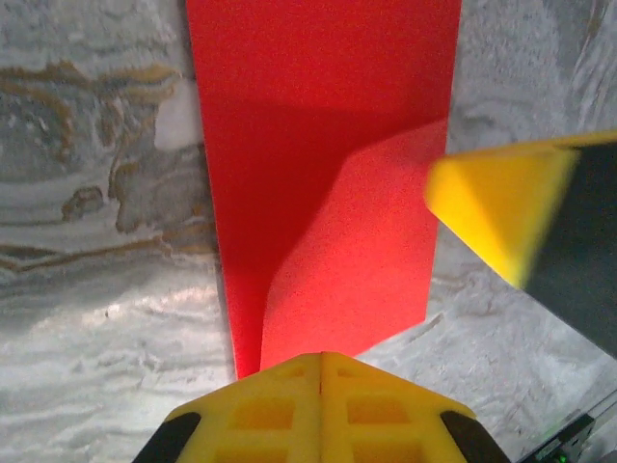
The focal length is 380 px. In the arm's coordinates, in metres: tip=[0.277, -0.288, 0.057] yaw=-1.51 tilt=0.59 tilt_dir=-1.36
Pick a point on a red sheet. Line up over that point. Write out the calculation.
Red sheet: at (324, 95)
Where the gripper would land: (249, 301)
Gap right in the picture ≈ 0.028 m
Gap up in the picture ≈ 0.064 m
Picture right, in the arm's axes = (cos(yaw), sin(yaw)) = (cos(-1.51), sin(-1.51)) = (0.061, -0.998)
Picture up, in the arm's axes = (-sin(yaw), cos(yaw)) = (0.998, 0.061)
Move = gap right × picture right + gap up × picture up = 0.028 × (0.061, -0.998) + 0.064 × (0.998, 0.061) = (0.066, -0.024) m
New position = tip + move = (0.277, -0.288) + (0.066, -0.024) = (0.343, -0.312) m
Length of the move = √(0.066² + (-0.024)²) = 0.070 m
Lined up already (within 0.02 m)? 0.070 ≥ 0.02, so no
